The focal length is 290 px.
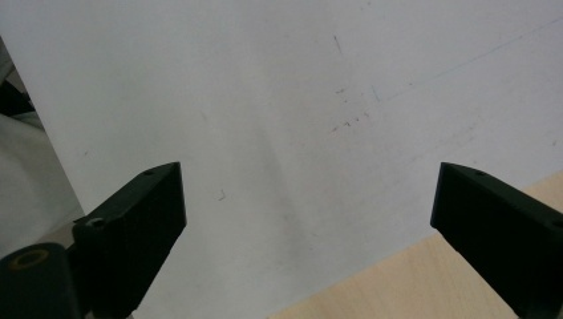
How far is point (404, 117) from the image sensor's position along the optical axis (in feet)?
0.805

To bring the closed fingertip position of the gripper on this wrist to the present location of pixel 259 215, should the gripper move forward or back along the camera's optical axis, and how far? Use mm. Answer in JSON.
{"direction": "forward", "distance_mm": 121}

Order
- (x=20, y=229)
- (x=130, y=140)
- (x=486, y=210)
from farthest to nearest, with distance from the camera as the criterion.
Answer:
(x=20, y=229) > (x=130, y=140) > (x=486, y=210)

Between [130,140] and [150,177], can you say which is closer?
[150,177]

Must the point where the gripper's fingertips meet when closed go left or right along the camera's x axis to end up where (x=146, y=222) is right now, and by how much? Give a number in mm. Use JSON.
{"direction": "left", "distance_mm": 44}

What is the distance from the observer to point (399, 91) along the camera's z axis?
245mm

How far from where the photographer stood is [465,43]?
9.90 inches

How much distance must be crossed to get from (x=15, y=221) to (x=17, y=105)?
0.723 feet

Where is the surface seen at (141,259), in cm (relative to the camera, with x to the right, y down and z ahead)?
(-3.6, 2.6, 7.3)

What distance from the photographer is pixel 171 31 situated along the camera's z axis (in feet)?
0.747

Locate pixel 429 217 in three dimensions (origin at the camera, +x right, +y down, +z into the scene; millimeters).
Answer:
(127, 50, 246)

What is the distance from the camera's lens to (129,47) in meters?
0.225

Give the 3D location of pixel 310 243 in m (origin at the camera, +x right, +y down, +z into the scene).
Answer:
(0.024, 0.069, 0.237)

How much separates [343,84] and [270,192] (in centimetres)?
10.8

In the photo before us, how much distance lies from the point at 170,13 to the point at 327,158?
0.171 metres

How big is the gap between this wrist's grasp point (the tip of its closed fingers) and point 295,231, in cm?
13.4

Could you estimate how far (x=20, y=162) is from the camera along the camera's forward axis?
1.091ft

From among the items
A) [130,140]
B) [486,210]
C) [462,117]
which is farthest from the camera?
[462,117]

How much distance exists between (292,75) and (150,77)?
11.3cm

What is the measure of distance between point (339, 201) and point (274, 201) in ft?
0.177

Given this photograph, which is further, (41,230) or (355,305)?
(41,230)

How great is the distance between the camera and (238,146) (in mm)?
232

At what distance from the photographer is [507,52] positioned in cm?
25.5

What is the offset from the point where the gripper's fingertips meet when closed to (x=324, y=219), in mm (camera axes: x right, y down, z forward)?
(27, 44, 126)

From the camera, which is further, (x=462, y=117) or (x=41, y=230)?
(x=41, y=230)

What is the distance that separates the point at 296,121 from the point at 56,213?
1.077 ft

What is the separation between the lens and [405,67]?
0.807ft
